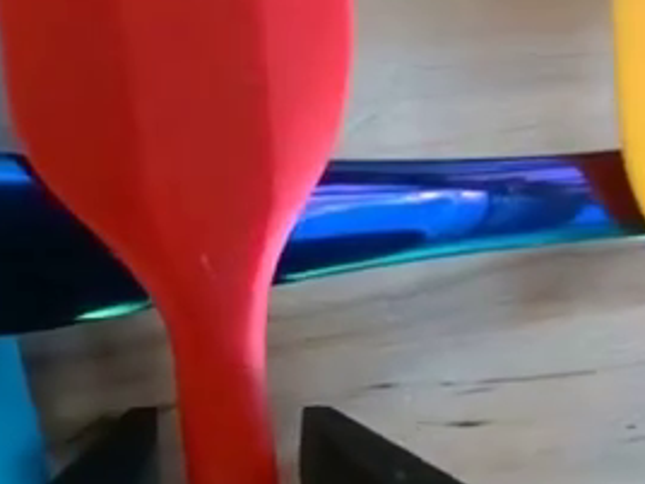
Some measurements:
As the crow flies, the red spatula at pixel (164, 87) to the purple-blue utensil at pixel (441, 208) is 4.3 centimeters.
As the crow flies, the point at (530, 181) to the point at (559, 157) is 0.7 centimeters.
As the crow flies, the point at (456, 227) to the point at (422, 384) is 3.1 centimeters.
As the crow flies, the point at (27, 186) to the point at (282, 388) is 5.3 centimeters.
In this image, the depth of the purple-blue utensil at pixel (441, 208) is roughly 10.7 centimeters.
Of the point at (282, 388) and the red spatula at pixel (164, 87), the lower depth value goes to the red spatula at pixel (164, 87).
